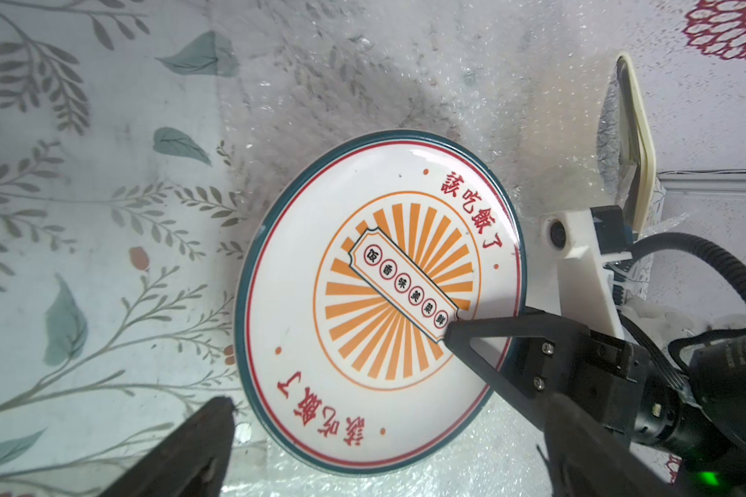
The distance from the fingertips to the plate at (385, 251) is 104 millimeters.
